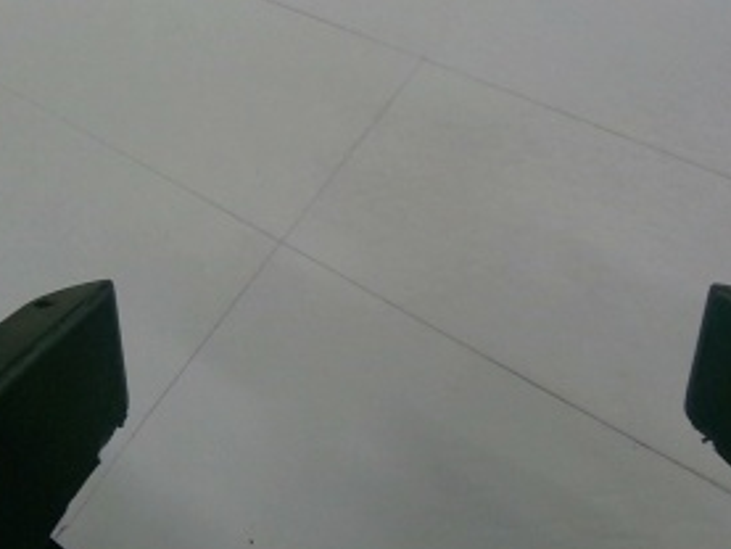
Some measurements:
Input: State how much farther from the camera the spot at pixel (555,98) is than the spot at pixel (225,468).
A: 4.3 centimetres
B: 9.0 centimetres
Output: A
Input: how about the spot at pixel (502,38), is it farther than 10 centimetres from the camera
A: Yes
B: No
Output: A
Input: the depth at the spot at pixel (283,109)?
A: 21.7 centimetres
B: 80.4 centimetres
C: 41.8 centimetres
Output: A
